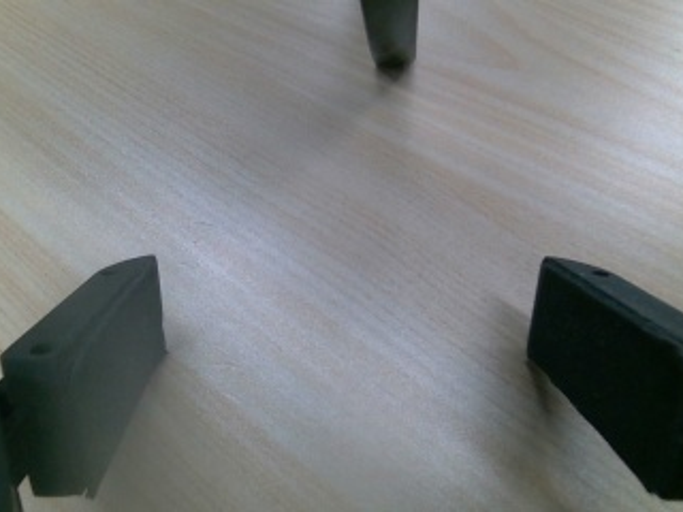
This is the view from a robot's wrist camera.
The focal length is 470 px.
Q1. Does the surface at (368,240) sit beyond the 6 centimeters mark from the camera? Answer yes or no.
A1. Yes.

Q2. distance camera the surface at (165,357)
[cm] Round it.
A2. About 10 centimeters.

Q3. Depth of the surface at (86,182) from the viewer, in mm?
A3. About 118 millimeters.

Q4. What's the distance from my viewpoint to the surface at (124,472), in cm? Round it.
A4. About 9 centimeters.

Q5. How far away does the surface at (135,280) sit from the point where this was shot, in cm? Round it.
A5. About 8 centimeters.

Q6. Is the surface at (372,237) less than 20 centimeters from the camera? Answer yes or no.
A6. Yes.

